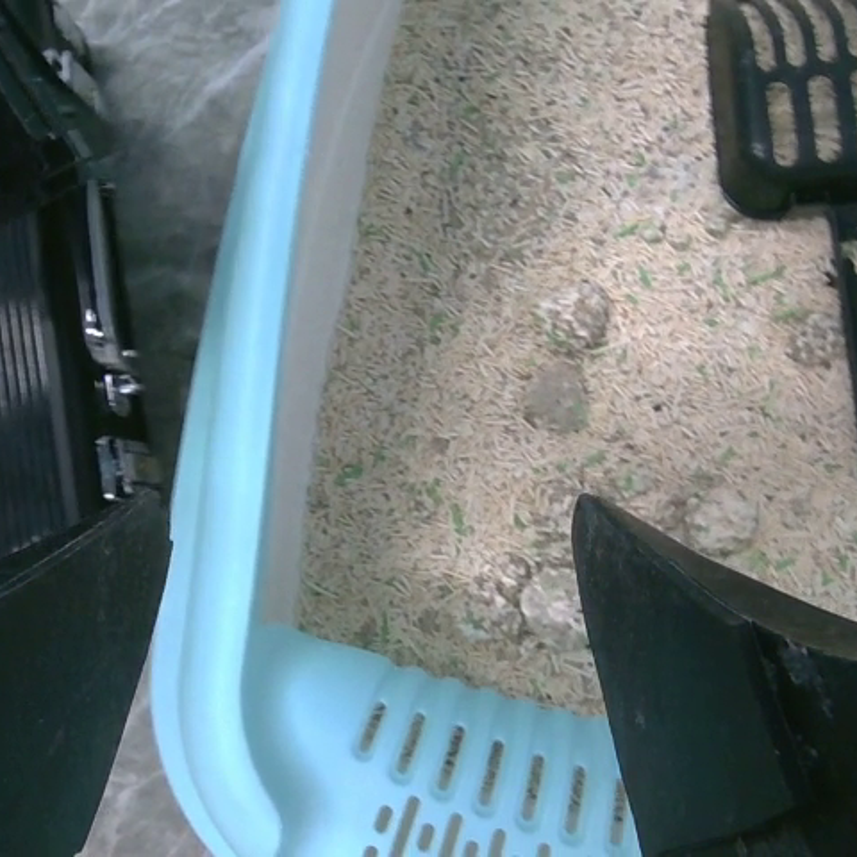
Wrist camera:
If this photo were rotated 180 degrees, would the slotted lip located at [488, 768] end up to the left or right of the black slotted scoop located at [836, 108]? right
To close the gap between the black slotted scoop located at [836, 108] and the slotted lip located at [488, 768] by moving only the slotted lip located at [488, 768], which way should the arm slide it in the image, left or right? right
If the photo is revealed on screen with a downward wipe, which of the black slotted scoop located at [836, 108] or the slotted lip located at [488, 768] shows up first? the black slotted scoop
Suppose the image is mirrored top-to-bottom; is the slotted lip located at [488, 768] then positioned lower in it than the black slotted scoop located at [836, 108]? no
